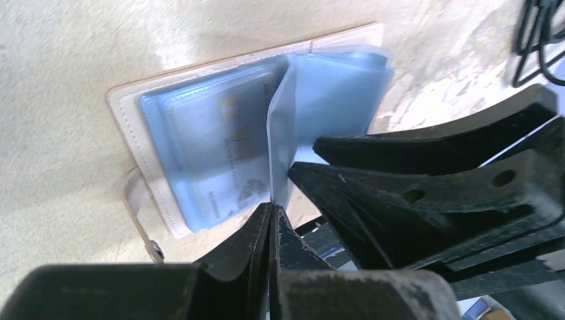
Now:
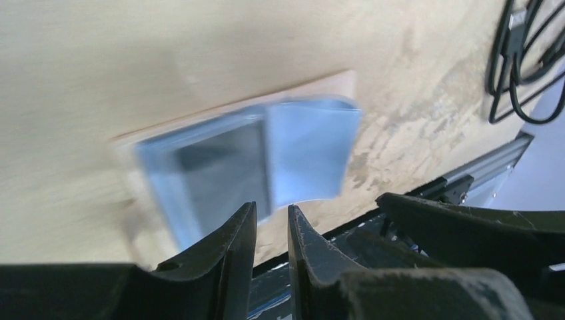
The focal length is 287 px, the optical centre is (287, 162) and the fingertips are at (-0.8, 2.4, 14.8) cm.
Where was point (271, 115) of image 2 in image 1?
[295, 66]
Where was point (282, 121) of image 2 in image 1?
[307, 74]
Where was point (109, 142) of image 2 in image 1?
[111, 92]
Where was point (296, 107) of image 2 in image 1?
[321, 58]
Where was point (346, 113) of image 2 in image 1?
[376, 67]
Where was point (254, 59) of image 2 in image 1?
out of view
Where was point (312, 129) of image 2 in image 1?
[338, 84]
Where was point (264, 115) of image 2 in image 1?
[288, 65]
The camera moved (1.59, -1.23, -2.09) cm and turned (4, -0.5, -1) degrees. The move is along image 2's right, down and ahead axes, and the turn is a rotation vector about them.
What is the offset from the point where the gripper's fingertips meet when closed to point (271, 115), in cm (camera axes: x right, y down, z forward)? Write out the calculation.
Same point in image 1: (295, 66)
Lens distortion: small
With the camera's turn undone = (295, 66) rotated by (-4, 0.5, 1) degrees = (299, 88)
Shift in x = 299 - 271 = 28 px
Pixels from centre = 299 - 287 = 12 px
Depth = (focal length · move right - pixels from centre · move ahead) / shift = (287 · 1.59 - 12 · (-2.09)) / 28 = (456.33 - (-25.08)) / 28 = 481.41 / 28 = 17.2 cm
Right of the camera = (x - centre x) · depth / focal length = (271 - 287) · 17.2 / 287 = -1.0 cm
Down from the camera = (y - centre y) · depth / focal length = (115 - 162) · 17.2 / 287 = -2.8 cm
Offset = (right, down, depth) - fingertips = (-1.0, -2.8, 17.2) - (-0.8, 2.4, 14.8) = (-0.2, -5.2, 2.4) cm
If I closed now, would that point be between the fingertips? no
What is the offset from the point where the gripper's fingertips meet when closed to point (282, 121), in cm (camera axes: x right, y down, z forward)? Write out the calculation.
Same point in image 1: (307, 74)
Lens distortion: small
With the camera's turn undone = (307, 74) rotated by (-4, 0.5, 1) degrees = (310, 96)
Shift in x = 310 - 282 = 28 px
Pixels from centre = 310 - 287 = 23 px
Depth = (focal length · move right - pixels from centre · move ahead) / shift = (287 · 1.59 - 23 · (-2.09)) / 28 = (456.33 - (-48.07)) / 28 = 504.4 / 28 = 18.0 cm
Right of the camera = (x - centre x) · depth / focal length = (282 - 287) · 18.0 / 287 = -0.3 cm
Down from the camera = (y - centre y) · depth / focal length = (121 - 162) · 18.0 / 287 = -2.6 cm
Offset = (right, down, depth) - fingertips = (-0.3, -2.6, 18.0) - (-0.8, 2.4, 14.8) = (0.5, -5.0, 3.2) cm
If I closed now, would that point be between the fingertips? no
